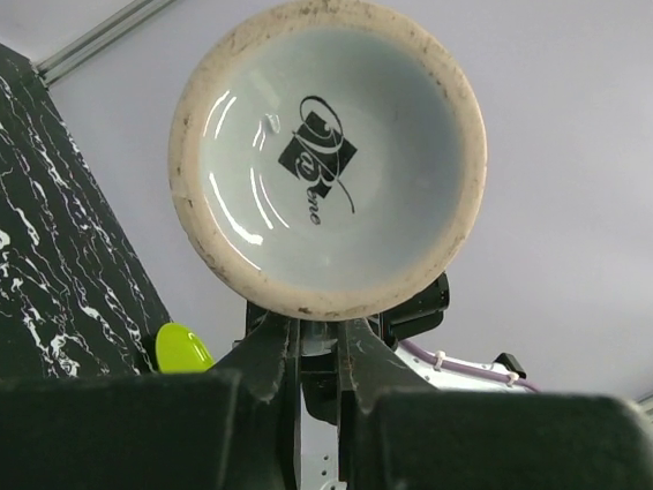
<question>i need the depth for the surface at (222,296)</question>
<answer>31.7 inches</answer>
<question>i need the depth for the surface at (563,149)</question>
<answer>29.2 inches</answer>
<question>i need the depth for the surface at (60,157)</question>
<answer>27.4 inches</answer>
